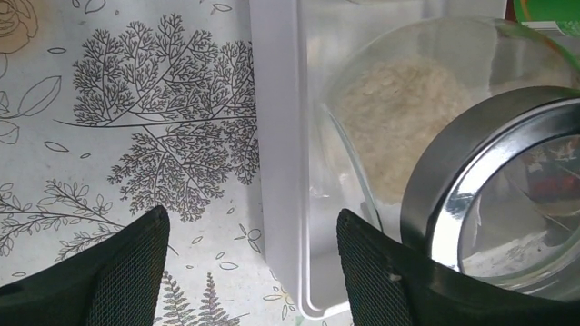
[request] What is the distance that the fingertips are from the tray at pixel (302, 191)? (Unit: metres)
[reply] 0.021 m
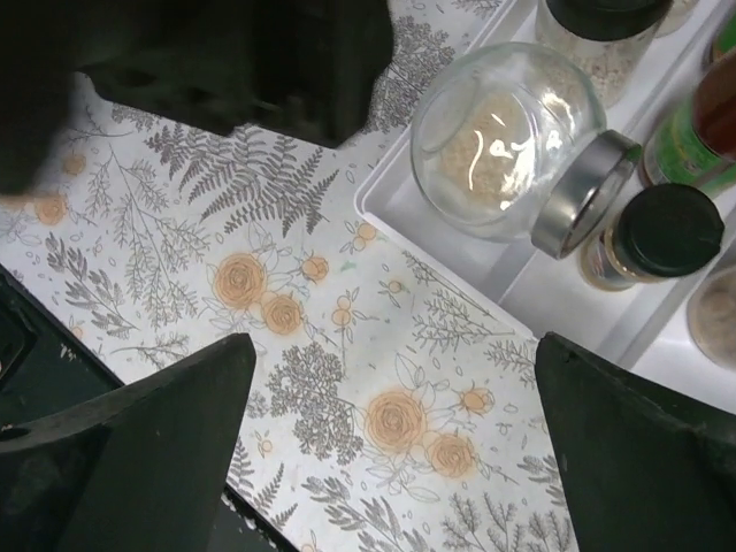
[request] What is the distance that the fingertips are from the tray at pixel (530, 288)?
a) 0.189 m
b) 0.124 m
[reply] a) 0.189 m
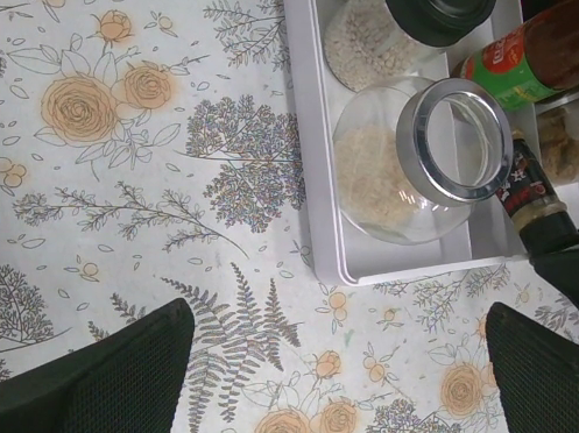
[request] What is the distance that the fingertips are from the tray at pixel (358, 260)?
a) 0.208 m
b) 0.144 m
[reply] a) 0.208 m
